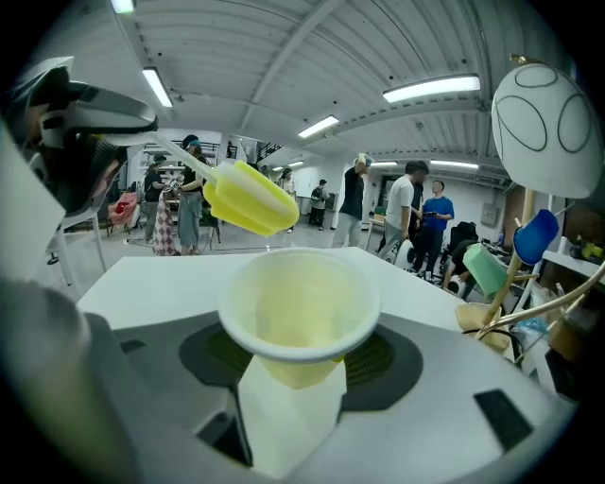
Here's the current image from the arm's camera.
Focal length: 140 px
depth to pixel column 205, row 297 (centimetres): 21.0
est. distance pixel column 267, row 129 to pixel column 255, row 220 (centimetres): 474.4
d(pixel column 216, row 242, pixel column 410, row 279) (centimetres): 280.3
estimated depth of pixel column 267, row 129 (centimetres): 352.7
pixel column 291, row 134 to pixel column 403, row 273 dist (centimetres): 475.3
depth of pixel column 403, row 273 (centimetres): 39.6
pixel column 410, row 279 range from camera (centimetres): 36.0
